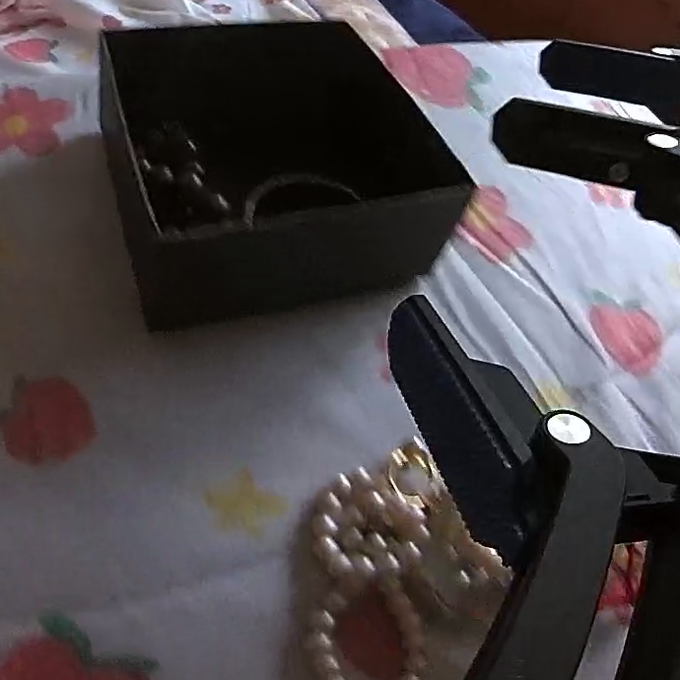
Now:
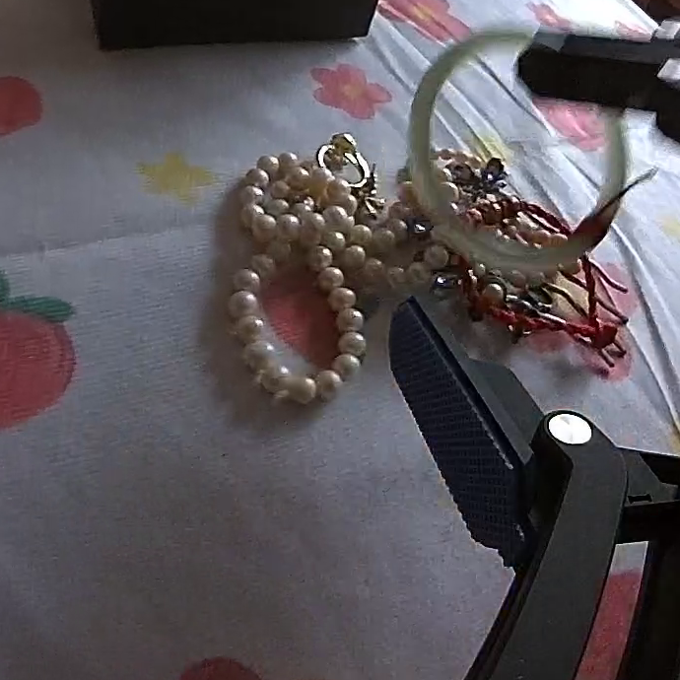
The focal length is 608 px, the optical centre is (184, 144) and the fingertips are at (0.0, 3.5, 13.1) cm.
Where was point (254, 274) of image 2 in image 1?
[329, 616]
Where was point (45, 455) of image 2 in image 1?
out of view
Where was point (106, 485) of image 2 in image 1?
out of view
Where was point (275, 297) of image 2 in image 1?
[347, 624]
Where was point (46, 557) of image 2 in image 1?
out of view
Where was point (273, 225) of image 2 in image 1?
[348, 567]
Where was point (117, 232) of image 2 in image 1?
[191, 578]
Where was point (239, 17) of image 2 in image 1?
[299, 291]
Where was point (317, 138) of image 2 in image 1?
[386, 439]
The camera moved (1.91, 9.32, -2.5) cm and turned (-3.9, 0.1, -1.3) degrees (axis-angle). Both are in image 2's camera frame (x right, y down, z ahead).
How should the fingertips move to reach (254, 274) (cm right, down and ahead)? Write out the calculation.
Match in image 1: (329, 616)
Lens distortion: too large to triangulate
Depth ≈ 16.9 cm
Right of the camera = (x − centre x) × depth ÷ focal length = (254 − 184) × 16.9 ÷ 608 = 1.9 cm
Down from the camera = (y − centre y) × depth ÷ focal length = (274 − 144) × 16.9 ÷ 608 = 3.6 cm
From the fingertips = (right, down, depth) − fingertips = (1.9, 3.6, 16.9) − (0.0, 3.5, 13.1) = (1.9, 0.1, 3.8) cm
Between the fingers? no
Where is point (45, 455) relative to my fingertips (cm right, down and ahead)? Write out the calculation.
Match in image 1: out of view, so can't triangulate
Depth ≈ 13.0 cm
Right of the camera ≈ -3.3 cm
Down from the camera ≈ 7.5 cm
From the fingertips = (right, down, depth) − fingertips = (-3.3, 7.5, 13.0) − (0.0, 3.5, 13.1) = (-3.3, 4.0, -0.1) cm
Between the fingers? no
